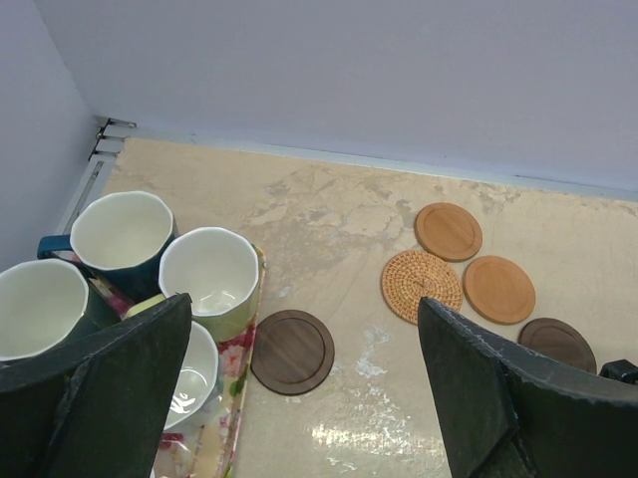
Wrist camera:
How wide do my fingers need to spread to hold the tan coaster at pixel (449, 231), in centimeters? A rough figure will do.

9 centimeters

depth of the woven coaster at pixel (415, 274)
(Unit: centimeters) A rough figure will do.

47 centimeters

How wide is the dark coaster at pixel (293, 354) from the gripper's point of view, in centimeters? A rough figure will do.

8 centimeters

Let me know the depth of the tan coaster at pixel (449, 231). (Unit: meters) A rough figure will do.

0.51 meters

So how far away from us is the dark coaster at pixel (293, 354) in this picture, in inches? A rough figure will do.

16 inches

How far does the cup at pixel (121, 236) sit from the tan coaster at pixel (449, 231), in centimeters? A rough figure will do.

38 centimeters

